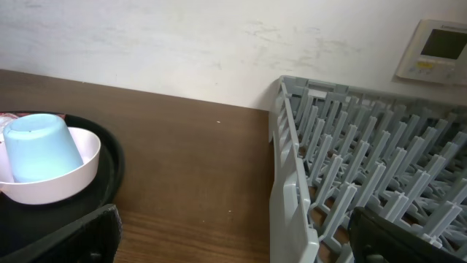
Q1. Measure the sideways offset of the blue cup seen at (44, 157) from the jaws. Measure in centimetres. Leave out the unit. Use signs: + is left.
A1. 20.7

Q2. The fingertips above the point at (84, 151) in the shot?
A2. no

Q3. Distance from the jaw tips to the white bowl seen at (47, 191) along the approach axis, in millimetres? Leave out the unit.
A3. 137

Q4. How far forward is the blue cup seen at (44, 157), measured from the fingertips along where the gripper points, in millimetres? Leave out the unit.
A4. 150

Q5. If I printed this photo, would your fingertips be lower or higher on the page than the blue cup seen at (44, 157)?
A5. lower

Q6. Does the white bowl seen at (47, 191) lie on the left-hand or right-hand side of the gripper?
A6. left

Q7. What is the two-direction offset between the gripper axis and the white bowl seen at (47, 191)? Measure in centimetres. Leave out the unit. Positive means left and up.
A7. (20.6, -9.9)

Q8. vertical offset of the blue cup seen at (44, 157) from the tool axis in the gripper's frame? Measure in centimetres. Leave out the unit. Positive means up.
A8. -6.3

